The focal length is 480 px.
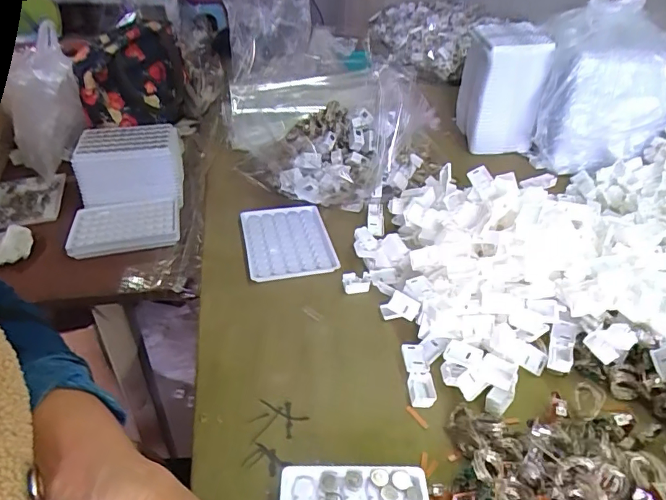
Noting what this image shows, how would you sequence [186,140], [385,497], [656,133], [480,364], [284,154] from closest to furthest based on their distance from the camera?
[385,497] < [480,364] < [284,154] < [656,133] < [186,140]

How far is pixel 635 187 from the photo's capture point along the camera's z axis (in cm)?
58.8

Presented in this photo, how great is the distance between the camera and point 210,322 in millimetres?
438

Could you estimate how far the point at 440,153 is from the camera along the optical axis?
2.172 ft

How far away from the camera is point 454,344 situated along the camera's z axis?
390 mm

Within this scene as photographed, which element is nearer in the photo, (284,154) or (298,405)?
(298,405)

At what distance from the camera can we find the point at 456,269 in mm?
440

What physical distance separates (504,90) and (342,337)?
420 mm

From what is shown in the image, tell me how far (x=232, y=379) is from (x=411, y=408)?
5.76 inches

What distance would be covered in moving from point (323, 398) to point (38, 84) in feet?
2.037

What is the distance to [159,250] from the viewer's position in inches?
23.18

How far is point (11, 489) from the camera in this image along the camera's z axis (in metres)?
0.241

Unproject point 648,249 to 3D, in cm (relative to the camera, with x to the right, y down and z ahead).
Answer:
(30.8, 0.0, 46.5)

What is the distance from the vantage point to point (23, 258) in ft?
1.885

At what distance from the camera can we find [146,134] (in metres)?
0.658

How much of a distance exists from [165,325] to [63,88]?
2.126ft

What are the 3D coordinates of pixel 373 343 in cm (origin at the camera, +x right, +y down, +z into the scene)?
(3.6, 8.3, 42.3)

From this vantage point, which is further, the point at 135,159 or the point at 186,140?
the point at 186,140

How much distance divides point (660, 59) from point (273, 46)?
2.215ft

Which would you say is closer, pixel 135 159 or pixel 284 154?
pixel 284 154

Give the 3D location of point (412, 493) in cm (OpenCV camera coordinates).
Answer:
(5.1, 15.5, 30.4)

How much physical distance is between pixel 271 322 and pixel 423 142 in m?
0.337

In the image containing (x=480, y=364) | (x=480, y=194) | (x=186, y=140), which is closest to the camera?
(x=480, y=364)
